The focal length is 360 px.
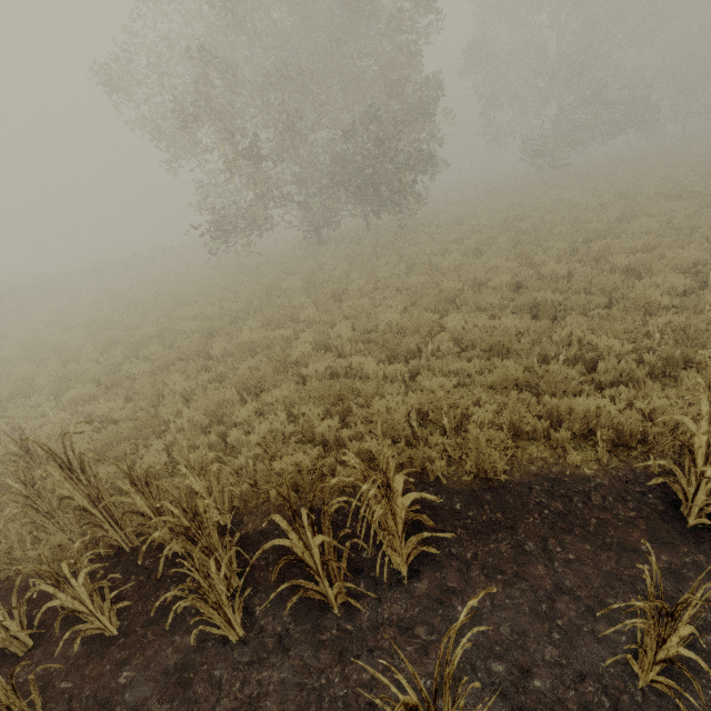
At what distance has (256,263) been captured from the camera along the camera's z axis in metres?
20.4

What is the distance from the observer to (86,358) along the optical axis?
10836 millimetres

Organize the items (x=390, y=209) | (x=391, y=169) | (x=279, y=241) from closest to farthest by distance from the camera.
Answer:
(x=391, y=169)
(x=390, y=209)
(x=279, y=241)

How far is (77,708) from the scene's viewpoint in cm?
327

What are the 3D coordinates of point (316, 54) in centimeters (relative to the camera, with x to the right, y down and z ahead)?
(-176, -1342, 1588)

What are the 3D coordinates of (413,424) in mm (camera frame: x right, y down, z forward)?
(868, 1033, 5289)

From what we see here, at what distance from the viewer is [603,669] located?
2.80 meters

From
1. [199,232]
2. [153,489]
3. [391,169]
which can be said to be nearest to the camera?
[153,489]

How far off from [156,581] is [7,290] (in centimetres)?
2855

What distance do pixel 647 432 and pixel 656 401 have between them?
44cm

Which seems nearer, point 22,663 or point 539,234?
point 22,663

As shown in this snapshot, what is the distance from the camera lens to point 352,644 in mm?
3279

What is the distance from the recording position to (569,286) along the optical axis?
887 cm

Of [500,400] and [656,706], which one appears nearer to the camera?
[656,706]

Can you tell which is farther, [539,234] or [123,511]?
[539,234]

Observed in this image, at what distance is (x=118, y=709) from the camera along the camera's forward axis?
320 centimetres

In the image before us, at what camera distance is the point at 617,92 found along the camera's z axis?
25.4 metres

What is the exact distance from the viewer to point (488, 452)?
438 centimetres
